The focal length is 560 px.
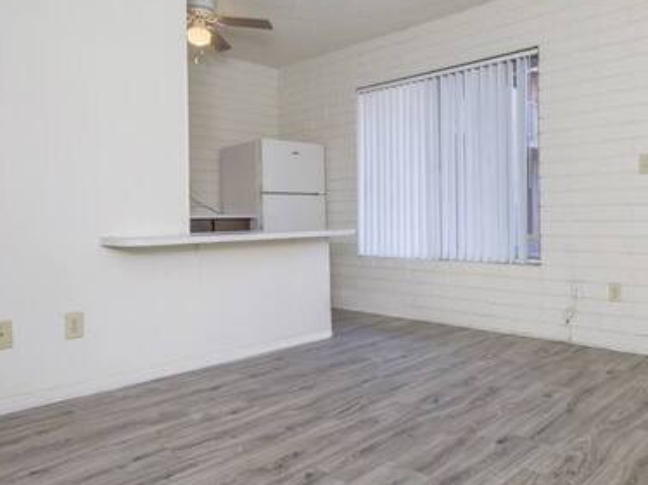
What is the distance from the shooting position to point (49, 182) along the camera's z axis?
2.78 meters

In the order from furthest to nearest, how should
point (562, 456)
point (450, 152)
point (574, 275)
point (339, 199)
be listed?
point (339, 199), point (450, 152), point (574, 275), point (562, 456)

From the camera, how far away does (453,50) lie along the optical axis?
418cm

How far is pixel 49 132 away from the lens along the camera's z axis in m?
2.77

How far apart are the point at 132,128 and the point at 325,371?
1.66 m

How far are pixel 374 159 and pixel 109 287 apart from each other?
2.67 metres

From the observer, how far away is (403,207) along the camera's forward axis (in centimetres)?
468

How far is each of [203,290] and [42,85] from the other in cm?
132

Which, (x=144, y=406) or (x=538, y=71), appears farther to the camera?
(x=538, y=71)

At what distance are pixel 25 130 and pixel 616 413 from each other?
2.92m

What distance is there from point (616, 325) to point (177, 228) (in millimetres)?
2702

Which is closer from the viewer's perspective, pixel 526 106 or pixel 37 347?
pixel 37 347

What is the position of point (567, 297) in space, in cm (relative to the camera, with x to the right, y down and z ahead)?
(162, 37, 356)

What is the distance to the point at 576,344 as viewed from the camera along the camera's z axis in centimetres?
349

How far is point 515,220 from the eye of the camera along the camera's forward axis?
12.7ft

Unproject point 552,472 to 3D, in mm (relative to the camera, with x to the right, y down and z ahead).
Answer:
(760, 762, 1798)

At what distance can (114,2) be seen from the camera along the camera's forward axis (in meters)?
2.97

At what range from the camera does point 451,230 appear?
4313 mm

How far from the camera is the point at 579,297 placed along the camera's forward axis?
3494mm

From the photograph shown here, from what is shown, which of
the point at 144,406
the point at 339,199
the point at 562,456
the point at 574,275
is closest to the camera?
the point at 562,456

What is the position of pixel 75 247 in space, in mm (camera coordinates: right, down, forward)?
(-1197, 22, 2866)

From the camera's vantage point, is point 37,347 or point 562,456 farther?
point 37,347

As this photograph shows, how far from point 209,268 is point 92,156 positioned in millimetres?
883
